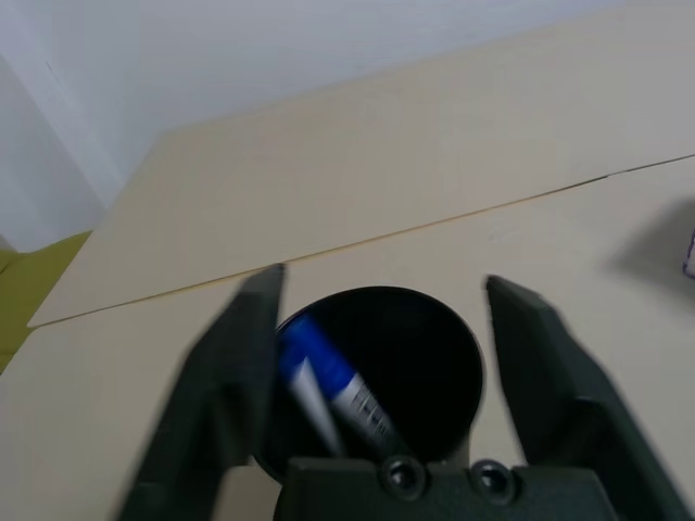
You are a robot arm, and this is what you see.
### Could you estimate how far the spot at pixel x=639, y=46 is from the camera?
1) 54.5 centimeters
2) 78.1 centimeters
1)

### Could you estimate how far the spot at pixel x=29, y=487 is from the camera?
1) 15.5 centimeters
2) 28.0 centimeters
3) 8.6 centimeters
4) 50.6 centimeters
2)

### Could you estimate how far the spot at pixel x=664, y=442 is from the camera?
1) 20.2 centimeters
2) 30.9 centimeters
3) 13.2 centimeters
1)

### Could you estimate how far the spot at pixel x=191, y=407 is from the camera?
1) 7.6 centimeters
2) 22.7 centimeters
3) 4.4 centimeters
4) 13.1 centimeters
1)

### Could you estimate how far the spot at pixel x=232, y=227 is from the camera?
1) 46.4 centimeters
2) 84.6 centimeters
1)

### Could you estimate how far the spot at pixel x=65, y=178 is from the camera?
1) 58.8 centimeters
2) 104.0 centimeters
2)

